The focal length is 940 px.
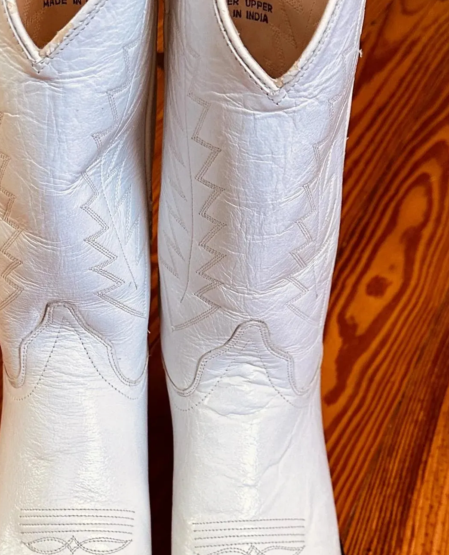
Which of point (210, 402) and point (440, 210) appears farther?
point (440, 210)

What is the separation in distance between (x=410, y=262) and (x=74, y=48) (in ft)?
1.86

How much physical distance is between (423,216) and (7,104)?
62 cm

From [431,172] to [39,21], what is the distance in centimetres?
60

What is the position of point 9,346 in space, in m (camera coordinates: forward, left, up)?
(0.68, 0.16, -0.05)

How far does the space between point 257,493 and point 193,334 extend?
12 centimetres

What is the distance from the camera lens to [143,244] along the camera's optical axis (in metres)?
0.68

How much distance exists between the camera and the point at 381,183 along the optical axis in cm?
110

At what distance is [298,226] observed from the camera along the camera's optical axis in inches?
23.9

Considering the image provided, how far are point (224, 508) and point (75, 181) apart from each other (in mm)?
255

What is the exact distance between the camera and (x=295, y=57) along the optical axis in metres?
0.65

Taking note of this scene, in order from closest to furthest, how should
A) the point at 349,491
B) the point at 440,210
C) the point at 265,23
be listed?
the point at 265,23 → the point at 349,491 → the point at 440,210

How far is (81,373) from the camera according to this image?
674 millimetres

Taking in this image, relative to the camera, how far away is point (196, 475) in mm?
675

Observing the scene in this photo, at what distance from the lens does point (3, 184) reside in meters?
0.59

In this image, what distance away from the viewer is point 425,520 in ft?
2.51

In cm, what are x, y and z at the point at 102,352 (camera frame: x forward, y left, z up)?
(68, 9, -5)

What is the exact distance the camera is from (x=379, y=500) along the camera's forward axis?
0.78 m

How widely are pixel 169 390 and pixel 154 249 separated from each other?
0.98 ft

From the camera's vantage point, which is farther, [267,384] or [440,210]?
[440,210]

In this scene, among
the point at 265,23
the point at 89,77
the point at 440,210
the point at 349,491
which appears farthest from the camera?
the point at 440,210

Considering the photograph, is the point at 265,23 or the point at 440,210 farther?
the point at 440,210

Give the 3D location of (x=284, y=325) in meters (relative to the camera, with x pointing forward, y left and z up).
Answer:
(0.65, -0.04, -0.03)
